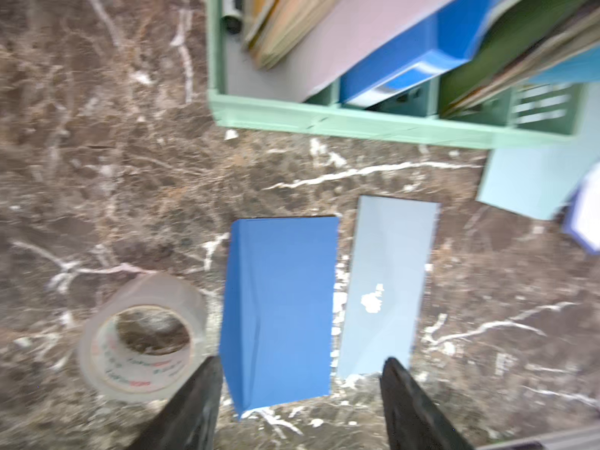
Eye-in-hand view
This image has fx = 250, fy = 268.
The picture puts the tape roll at a depth of 26.1 centimeters.
Tip to tip, the grey envelope near <387, 283> measures about 22.0 centimeters.
A string stretched from the dark blue envelope near <281, 307> to the grey envelope near <387, 283> would measure 13.6 centimeters.
